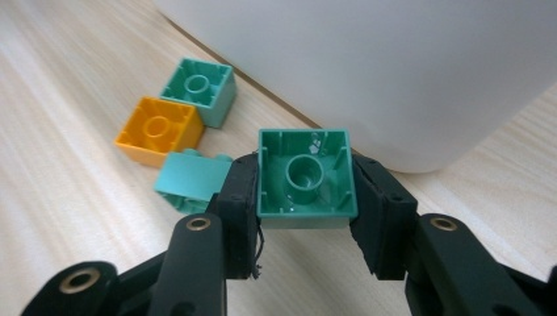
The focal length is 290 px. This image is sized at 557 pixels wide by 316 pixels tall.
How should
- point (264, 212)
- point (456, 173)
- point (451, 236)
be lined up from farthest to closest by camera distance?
1. point (456, 173)
2. point (264, 212)
3. point (451, 236)

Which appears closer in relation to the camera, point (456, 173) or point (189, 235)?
point (189, 235)

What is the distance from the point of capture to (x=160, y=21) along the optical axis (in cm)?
22.0

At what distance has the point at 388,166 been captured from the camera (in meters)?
0.139

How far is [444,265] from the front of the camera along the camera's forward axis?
55 mm

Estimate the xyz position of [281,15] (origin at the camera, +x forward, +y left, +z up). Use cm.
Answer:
(11.3, -0.1, 5.6)

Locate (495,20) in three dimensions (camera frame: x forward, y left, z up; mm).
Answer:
(65, -50, 31)

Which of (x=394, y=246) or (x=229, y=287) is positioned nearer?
(x=394, y=246)

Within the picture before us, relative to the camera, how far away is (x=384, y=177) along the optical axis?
0.084m

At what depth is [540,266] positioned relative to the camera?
127 mm

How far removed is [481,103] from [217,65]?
12.7cm

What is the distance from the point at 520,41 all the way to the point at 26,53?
286 mm

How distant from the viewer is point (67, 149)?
0.550ft

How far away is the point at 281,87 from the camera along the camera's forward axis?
6.06 inches

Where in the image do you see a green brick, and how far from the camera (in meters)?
(305, 178), 0.105 meters

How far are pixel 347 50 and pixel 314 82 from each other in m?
0.029

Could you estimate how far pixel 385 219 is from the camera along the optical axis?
73 millimetres

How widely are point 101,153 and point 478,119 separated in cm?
18.5
